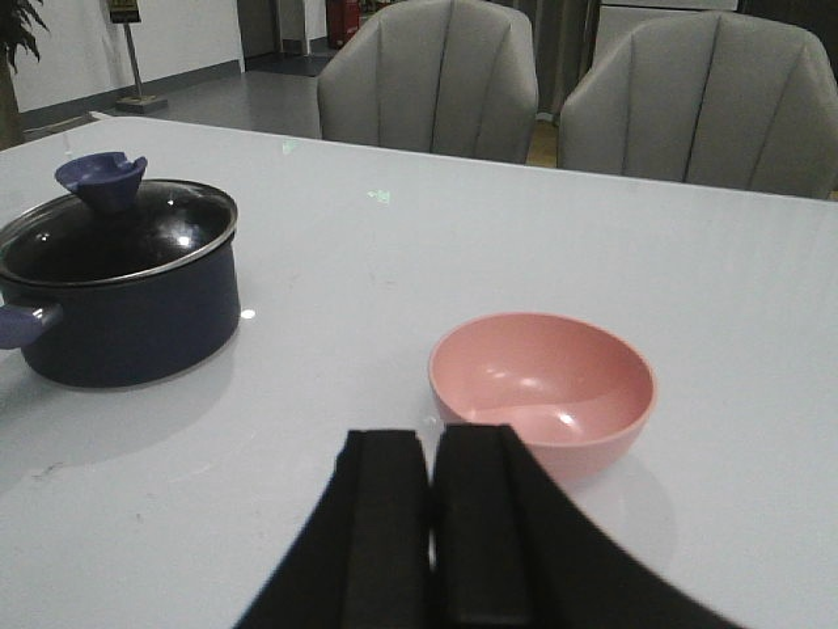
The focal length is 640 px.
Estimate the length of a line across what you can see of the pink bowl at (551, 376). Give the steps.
Physical size ≈ 13.4 cm
Edges: (447, 335), (637, 435)
Size in pixels = √((637 - 447)² + (435 - 335)²) = 215 px
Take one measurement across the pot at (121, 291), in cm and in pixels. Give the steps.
Physical size ≈ 17.0 cm
Edges: (119, 153), (119, 385)
Size in pixels = 385 - 153 = 232 px
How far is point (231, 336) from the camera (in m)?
0.521
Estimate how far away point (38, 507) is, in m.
0.368
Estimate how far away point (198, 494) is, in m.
0.377
